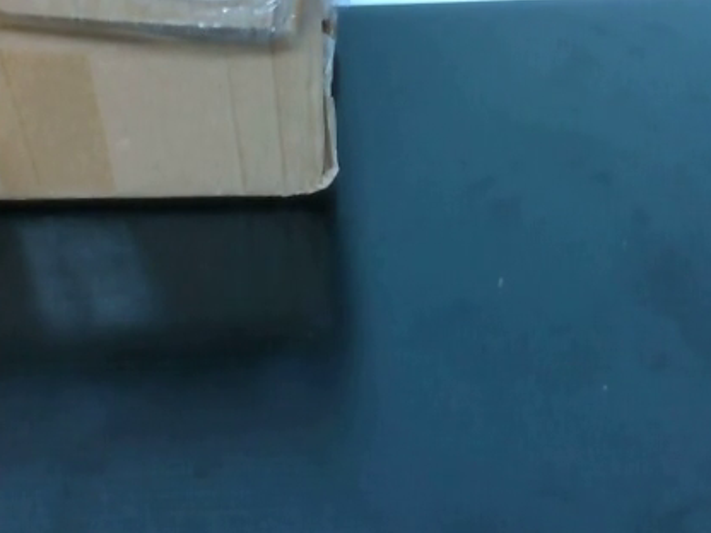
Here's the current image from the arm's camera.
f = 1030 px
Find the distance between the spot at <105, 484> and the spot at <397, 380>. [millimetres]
about 114mm
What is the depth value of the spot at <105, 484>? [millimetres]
about 372mm
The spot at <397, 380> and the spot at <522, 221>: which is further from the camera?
the spot at <522, 221>
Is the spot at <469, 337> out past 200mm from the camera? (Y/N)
Y
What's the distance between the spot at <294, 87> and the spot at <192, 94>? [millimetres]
about 44mm
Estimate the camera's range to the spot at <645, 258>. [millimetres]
about 454mm
